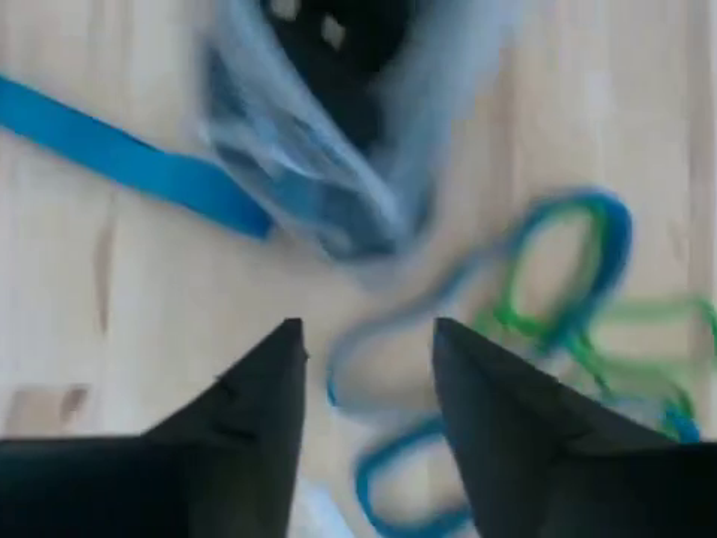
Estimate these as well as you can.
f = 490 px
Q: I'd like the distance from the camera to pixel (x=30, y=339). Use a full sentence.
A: Seen from the camera, pixel (x=30, y=339) lies at a depth of 173 millimeters.
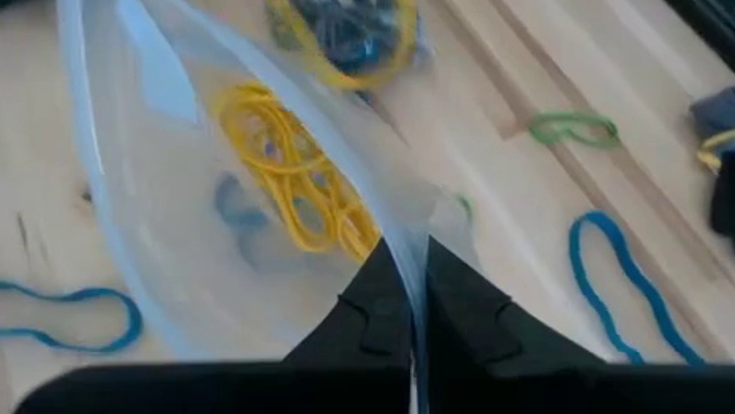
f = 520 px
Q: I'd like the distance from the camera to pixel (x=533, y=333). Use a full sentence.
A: Seen from the camera, pixel (x=533, y=333) lies at a depth of 67 millimeters.
